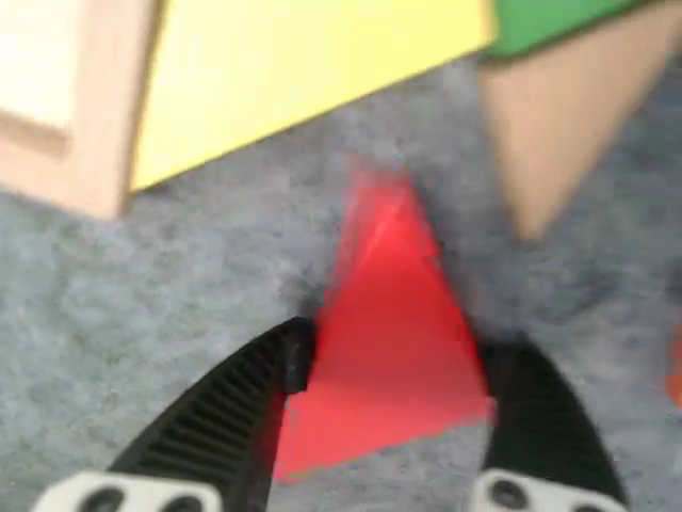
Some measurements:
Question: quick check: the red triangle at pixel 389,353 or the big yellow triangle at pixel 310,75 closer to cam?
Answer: The big yellow triangle

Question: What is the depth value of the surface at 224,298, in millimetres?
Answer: Approx. 113 mm

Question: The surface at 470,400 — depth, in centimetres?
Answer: Approx. 11.3 cm

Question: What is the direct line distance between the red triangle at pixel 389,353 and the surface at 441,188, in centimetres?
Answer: Approx. 3.8 cm

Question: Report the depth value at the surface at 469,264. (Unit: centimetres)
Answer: Approx. 10.4 cm

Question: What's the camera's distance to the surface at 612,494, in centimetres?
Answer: Approx. 7.6 cm

